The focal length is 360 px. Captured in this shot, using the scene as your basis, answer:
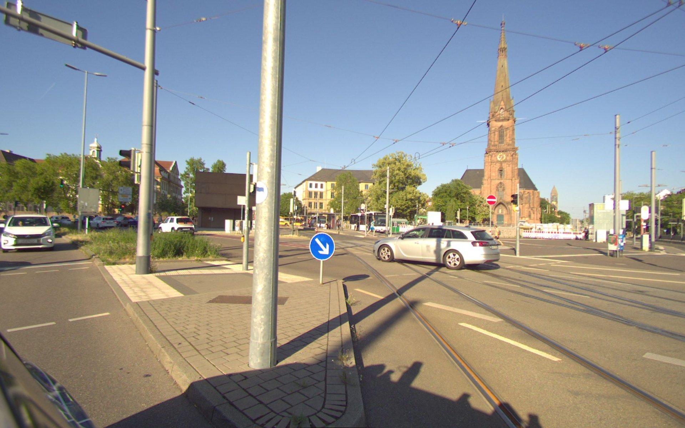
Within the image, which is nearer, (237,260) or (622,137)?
(237,260)

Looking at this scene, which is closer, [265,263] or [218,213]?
[265,263]

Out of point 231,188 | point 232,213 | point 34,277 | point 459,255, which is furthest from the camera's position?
point 232,213

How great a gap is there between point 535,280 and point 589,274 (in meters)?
3.39

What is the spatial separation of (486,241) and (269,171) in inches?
384

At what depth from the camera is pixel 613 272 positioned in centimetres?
1235

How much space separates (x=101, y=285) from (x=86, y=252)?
769 cm

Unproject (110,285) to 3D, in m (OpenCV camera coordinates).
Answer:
(-4.92, 1.53, 7.72)

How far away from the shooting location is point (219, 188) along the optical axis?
49.0 m

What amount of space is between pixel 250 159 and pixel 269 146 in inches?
308

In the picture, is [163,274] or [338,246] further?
[338,246]

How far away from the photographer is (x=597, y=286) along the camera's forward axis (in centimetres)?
926

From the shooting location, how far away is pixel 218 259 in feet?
44.0

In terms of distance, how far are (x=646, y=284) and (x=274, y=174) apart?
11.6 metres

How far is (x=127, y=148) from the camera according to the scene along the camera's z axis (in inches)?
345

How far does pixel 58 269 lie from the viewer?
32.7 ft

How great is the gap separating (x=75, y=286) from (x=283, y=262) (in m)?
7.03

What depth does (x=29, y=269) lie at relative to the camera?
996cm

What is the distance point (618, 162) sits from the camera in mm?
19666

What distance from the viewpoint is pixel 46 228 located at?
15.1m

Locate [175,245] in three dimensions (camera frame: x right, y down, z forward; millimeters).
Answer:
(-6168, 1233, 13564)

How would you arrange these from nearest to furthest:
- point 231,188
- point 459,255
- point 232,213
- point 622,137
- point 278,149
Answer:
point 278,149
point 459,255
point 622,137
point 231,188
point 232,213

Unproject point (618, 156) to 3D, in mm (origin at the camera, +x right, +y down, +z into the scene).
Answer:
(15544, -3017, 19684)
